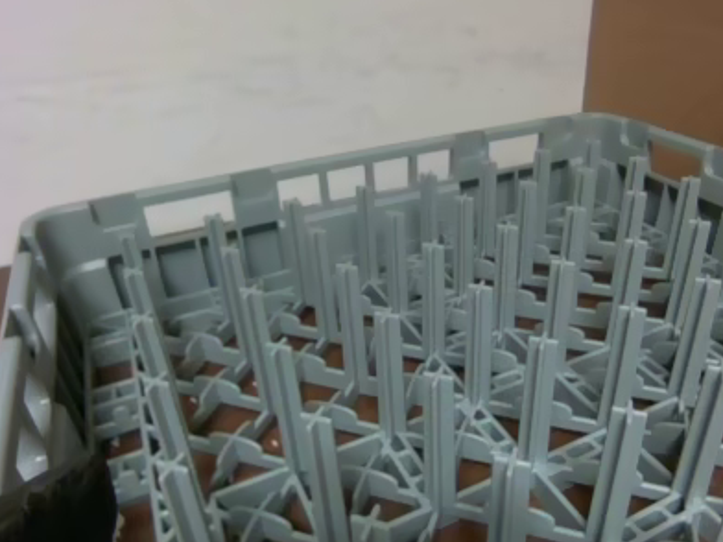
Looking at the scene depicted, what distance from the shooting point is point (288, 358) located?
27.6 centimetres

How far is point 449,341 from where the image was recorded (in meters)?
0.39

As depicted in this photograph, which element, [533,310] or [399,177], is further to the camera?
[399,177]

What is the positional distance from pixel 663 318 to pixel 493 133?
0.20 metres

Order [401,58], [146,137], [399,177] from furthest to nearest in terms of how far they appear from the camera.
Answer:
[401,58]
[146,137]
[399,177]

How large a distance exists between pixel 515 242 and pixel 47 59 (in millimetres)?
404

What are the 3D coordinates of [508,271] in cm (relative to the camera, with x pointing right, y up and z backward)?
(9.8, -0.1, -38.9)

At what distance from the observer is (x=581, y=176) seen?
49.8 cm

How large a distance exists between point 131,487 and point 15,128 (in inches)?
14.00

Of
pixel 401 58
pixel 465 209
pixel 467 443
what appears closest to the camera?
pixel 467 443

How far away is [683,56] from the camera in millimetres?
537

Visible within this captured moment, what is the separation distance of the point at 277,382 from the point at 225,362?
116mm

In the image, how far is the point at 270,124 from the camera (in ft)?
1.94

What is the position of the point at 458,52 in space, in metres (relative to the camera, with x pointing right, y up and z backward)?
(0.103, 0.229, -0.624)

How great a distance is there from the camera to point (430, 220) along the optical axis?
0.47 metres

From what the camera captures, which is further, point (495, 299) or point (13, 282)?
point (495, 299)

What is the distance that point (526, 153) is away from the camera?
55.5cm

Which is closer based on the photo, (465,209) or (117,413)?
(117,413)

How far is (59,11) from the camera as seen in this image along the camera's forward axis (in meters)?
0.50

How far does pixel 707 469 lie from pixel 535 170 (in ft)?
1.01

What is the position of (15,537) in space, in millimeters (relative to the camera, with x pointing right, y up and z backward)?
(-40, -31, -73)

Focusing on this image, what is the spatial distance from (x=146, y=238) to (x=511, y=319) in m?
0.26

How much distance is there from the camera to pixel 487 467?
0.30 m
